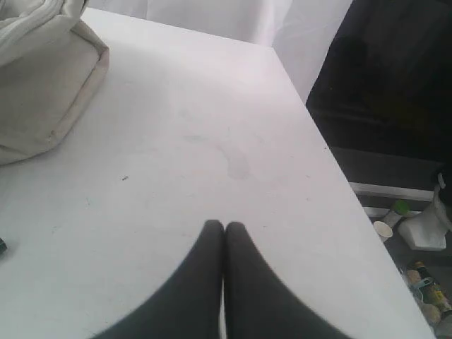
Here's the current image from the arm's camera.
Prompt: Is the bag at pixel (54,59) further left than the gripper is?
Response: Yes.

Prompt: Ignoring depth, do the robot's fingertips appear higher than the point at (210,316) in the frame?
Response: Yes.

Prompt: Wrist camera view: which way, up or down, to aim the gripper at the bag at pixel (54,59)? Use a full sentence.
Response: Per the wrist feed, pointing the jaws at the bag at pixel (54,59) needs a move up.

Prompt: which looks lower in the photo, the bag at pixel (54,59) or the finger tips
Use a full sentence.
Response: The finger tips are lower in the photo.

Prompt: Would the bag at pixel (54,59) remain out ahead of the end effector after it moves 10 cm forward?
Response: Yes.

